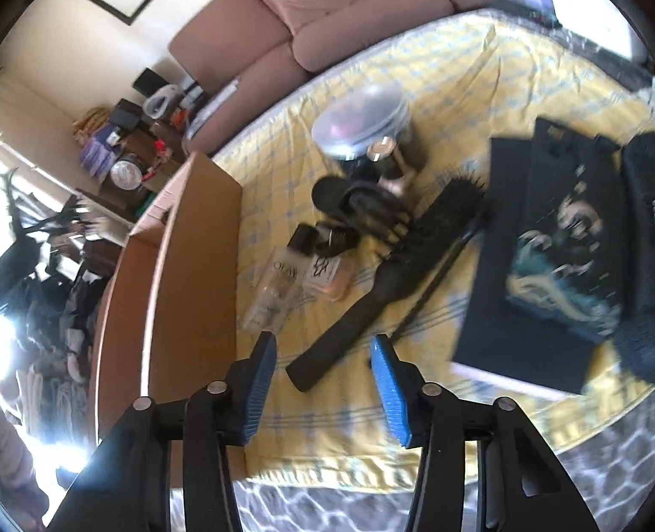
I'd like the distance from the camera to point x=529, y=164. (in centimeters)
13 centimeters
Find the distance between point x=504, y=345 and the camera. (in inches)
4 inches
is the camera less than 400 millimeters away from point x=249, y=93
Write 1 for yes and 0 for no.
0
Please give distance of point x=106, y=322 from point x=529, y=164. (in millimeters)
508 millimeters
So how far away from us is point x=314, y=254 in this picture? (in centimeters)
20 centimeters
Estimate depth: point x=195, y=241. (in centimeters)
23 centimeters
